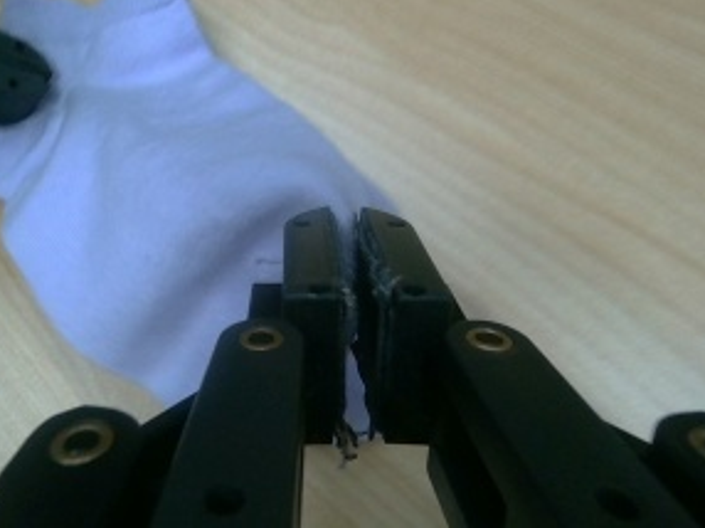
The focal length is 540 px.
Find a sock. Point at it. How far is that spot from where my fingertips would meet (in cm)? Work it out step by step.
Where the fingertips would meet: at (332, 262), depth ~ 11.2 cm
Sock: at (161, 164), depth ~ 13.8 cm
Forward = object depth - fingertip depth = 13.8 - 11.2 = 2.6 cm
Right of the fingertips ~ -4.2 cm
Down from the fingertips ~ -2.4 cm
Distance = sqrt(forward**2 + right**2 + down**2) = sqrt(2.6**2 + (-4.2)**2 + (-2.4)**2) = 5.5 cm
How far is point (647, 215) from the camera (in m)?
0.161
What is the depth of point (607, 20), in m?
0.190
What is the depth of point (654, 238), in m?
0.158
